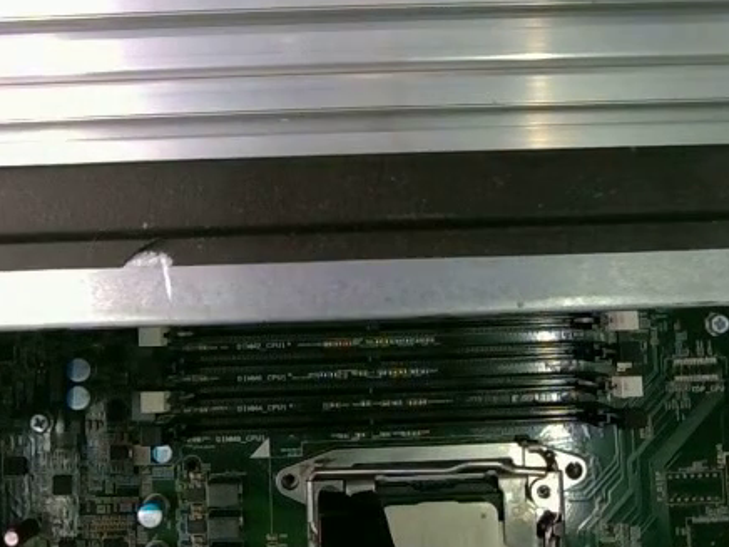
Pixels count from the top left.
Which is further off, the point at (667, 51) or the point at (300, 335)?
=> Farther: the point at (667, 51)
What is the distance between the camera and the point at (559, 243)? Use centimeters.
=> Maybe 7.6 cm.
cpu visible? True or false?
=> true
